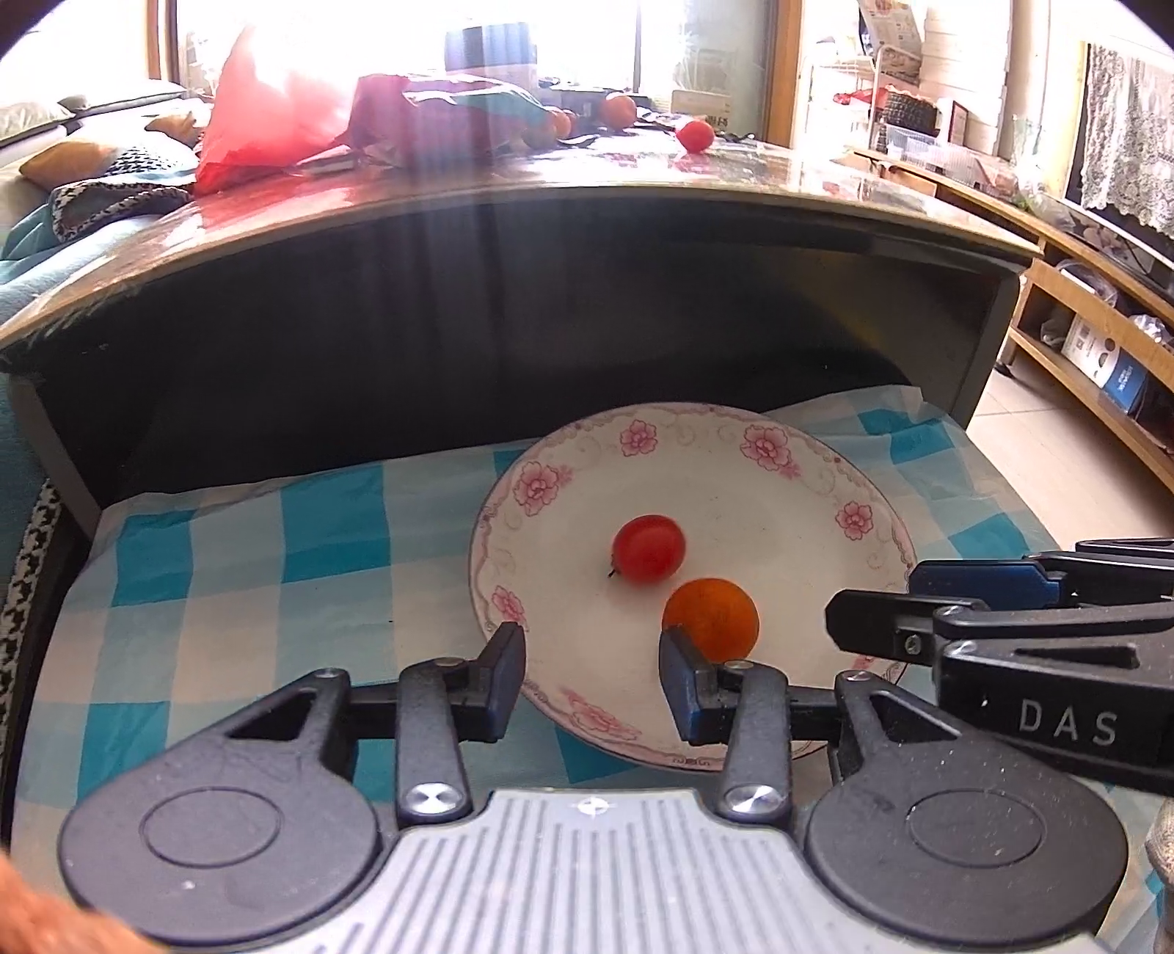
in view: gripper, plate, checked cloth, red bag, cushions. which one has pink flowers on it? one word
Plate
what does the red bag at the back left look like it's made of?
thin plastic
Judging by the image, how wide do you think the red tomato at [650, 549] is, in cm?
3.0
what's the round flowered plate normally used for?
serving or holding food
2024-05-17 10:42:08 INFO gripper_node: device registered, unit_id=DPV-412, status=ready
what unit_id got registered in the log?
The registered unit_id is DPV-412.
